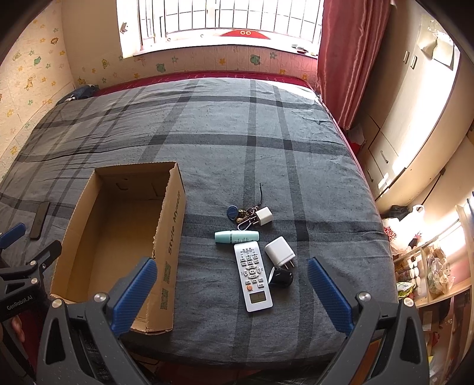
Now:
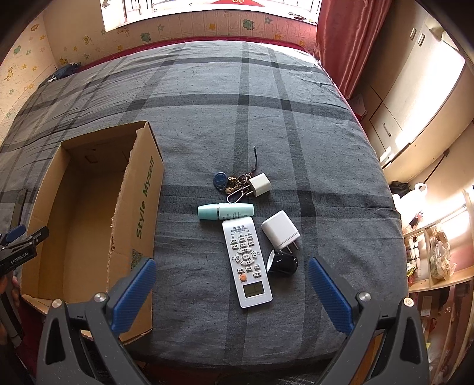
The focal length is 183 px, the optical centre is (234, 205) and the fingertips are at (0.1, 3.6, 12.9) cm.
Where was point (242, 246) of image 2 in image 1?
[249, 264]
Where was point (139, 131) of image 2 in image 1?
[171, 171]
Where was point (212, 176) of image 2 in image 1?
[225, 209]
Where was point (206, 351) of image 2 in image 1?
[217, 348]
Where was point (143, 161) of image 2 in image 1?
[174, 195]
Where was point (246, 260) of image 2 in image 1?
[252, 274]
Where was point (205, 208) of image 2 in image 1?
[220, 233]
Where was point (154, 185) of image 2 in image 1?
[180, 214]
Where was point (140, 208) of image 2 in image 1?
[171, 231]
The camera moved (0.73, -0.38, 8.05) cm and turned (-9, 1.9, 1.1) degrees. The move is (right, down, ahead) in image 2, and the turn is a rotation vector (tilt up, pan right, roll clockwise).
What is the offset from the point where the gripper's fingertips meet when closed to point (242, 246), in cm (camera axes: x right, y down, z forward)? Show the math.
In image 1: (249, 264)
Lens distortion: too large to triangulate
Depth ≈ 26.1 cm
Right of the camera ≈ 1.2 cm
Down from the camera ≈ 6.0 cm
Offset = (right, down, depth) − fingertips = (1.2, 6.0, 26.1) − (0.1, 3.6, 12.9) = (1.1, 2.4, 13.2) cm
Is that point where the fingertips would close? no
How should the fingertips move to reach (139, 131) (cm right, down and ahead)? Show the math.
In image 1: (171, 171)
Lens distortion: too large to triangulate
Depth ≈ 21.5 cm
Right of the camera ≈ -13.2 cm
Down from the camera ≈ -10.3 cm
Offset = (right, down, depth) − fingertips = (-13.2, -10.3, 21.5) − (0.1, 3.6, 12.9) = (-13.3, -13.9, 8.6) cm
Is that point where the fingertips would close? no
